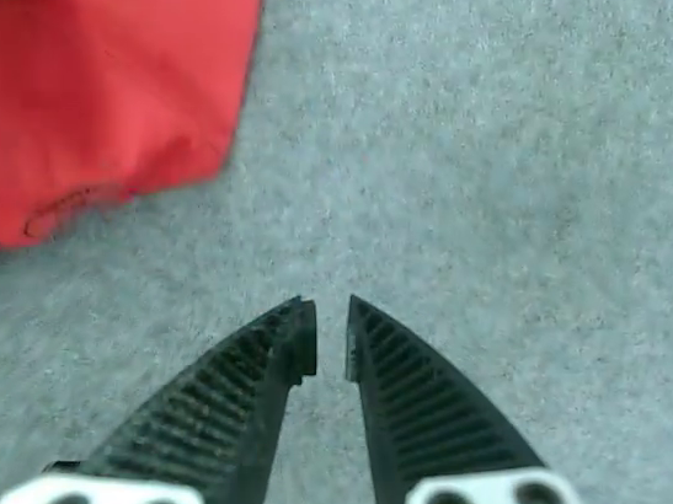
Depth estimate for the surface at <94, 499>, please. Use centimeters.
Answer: around 7.5 cm
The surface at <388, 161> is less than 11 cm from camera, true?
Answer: no
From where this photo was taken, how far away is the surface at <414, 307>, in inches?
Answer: around 11.2 in
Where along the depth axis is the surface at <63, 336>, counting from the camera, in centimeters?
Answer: around 25.4 cm
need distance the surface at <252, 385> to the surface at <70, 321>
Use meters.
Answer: around 0.183 m
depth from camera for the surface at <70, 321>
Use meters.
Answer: around 0.254 m
